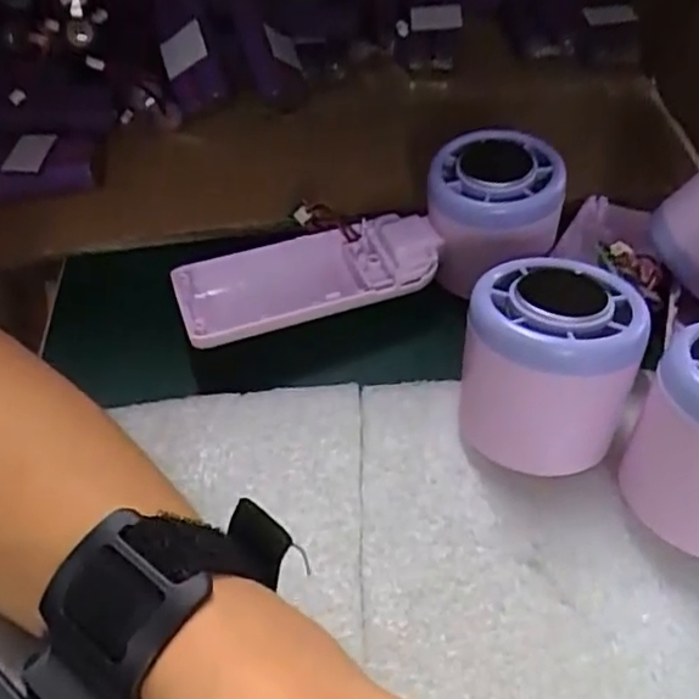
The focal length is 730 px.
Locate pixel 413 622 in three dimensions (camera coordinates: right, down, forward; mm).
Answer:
(20, 84, 226)

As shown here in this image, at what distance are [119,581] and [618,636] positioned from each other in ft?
0.480

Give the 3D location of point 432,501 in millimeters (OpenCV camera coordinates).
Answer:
(29, 52, 253)

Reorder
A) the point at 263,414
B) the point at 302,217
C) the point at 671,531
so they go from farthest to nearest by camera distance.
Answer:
the point at 302,217
the point at 263,414
the point at 671,531

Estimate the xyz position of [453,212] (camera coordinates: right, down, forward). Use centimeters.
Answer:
(4.3, -5.7, 30.5)

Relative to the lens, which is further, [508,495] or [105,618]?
[508,495]

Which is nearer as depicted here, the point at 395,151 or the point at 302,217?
the point at 302,217

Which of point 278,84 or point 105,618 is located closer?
point 105,618

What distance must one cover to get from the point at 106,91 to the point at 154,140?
1.39 inches

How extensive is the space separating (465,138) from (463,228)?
4.4 centimetres

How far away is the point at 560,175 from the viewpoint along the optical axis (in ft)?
0.997

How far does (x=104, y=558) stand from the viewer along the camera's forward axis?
0.591ft

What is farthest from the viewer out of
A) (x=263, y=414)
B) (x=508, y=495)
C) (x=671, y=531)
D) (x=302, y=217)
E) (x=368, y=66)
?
(x=368, y=66)

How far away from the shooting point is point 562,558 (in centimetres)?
23.7

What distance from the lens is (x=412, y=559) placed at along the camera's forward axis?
239 millimetres

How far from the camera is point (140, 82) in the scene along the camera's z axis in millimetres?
382

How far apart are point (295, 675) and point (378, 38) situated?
408 mm

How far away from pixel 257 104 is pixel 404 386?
0.700ft

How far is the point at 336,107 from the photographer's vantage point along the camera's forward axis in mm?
434

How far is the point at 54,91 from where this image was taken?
414 mm

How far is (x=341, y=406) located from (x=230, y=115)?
0.218 metres

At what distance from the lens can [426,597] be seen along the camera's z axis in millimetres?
231

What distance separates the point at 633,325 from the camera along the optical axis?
0.227 metres
